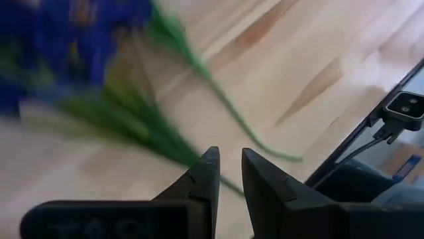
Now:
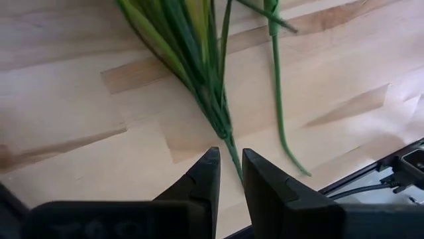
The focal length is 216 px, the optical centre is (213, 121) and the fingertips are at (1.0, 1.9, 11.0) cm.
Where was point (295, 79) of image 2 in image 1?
[246, 94]
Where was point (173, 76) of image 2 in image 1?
[134, 143]
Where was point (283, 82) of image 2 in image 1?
[236, 101]
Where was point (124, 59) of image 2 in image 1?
[91, 148]
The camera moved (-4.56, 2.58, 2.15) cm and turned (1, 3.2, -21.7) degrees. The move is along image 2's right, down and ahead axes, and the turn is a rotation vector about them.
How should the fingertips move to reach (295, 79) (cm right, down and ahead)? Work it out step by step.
Same point in image 1: (246, 94)
Lens distortion: small
Without the rotation = (246, 94) rotated by (-1, -3.2, 21.7) degrees = (241, 110)
Parallax in x = 241 − 295 = -54 px
Pixels from centre = 241 − 213 = 28 px
Depth = (focal length × move right − pixels from centre × move ahead) ÷ parallax = (216 × (-4.56) − 28 × 2.15) ÷ (-54) = (-984.96 − 60.2) ÷ (-54) = -1045.16 ÷ (-54) = 19.4 cm
Right of the camera ≈ 7.5 cm
Down from the camera ≈ -3.7 cm
Offset = (right, down, depth) − fingertips = (7.5, -3.7, 19.4) − (1.0, 1.9, 11.0) = (6.5, -5.6, 8.4) cm
If I closed now, would that point be between the fingertips? no
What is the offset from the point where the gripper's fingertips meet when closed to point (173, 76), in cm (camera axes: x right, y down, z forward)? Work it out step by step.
Same point in image 1: (134, 143)
Lens distortion: small
Without the rotation = (134, 143) rotated by (-1, -3.2, 21.7) degrees = (117, 113)
Parallax in x = 117 − 173 = -56 px
Pixels from centre = 117 − 213 = -96 px
Depth = (focal length × move right − pixels from centre × move ahead) ÷ parallax = (216 × (-4.56) − (-96) × 2.15) ÷ (-56) = (-984.96 − (-206.4)) ÷ (-56) = -778.56 ÷ (-56) = 13.9 cm
Right of the camera = (x − centre x) × depth ÷ focal length = (173 − 213) × 13.9 ÷ 216 = -2.6 cm
Down from the camera = (y − centre y) × depth ÷ focal length = (76 − 121) × 13.9 ÷ 216 = -2.9 cm
Offset = (right, down, depth) − fingertips = (-2.6, -2.9, 13.9) − (1.0, 1.9, 11.0) = (-3.6, -4.8, 2.9) cm
If I closed now, would that point be between the fingertips? no
